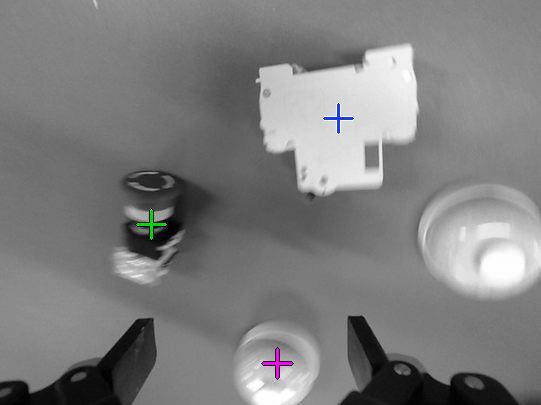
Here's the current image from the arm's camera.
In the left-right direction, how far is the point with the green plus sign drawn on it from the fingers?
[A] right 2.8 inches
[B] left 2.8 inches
[B] left 2.8 inches
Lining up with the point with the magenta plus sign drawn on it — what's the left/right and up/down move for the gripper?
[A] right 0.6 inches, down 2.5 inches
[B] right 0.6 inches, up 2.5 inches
[A] right 0.6 inches, down 2.5 inches
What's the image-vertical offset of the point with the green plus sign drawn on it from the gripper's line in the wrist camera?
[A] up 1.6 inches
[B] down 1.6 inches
[A] up 1.6 inches
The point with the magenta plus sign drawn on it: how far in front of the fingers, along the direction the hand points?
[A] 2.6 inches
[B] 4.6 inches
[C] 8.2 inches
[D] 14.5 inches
[A] 2.6 inches
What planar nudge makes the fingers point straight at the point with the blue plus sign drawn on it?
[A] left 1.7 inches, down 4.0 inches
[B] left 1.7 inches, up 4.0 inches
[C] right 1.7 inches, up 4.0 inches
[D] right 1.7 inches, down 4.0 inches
[C] right 1.7 inches, up 4.0 inches
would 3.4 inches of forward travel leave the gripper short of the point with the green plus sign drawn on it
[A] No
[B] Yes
[A] No
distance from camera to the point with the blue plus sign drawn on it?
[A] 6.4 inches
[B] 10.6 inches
[A] 6.4 inches
